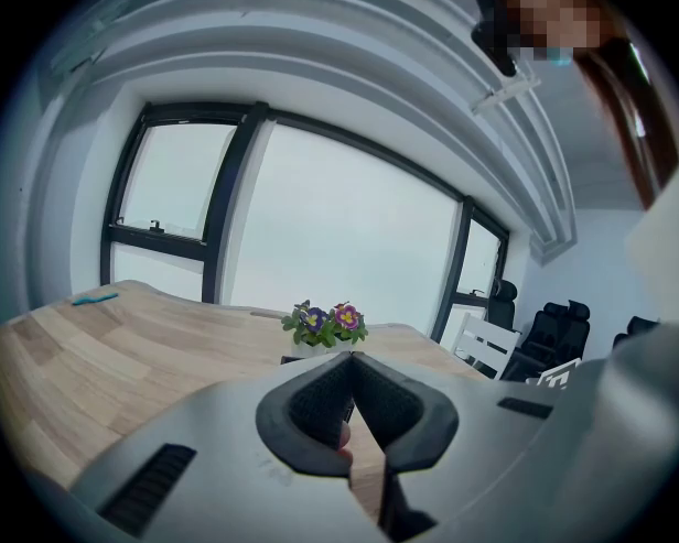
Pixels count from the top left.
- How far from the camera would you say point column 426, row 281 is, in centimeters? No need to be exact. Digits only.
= 122
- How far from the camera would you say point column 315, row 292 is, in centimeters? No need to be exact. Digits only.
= 100
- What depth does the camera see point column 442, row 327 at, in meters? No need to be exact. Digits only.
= 1.23
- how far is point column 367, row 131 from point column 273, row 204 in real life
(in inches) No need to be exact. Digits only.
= 28
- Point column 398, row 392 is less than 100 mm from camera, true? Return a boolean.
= True
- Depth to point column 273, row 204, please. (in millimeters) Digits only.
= 872
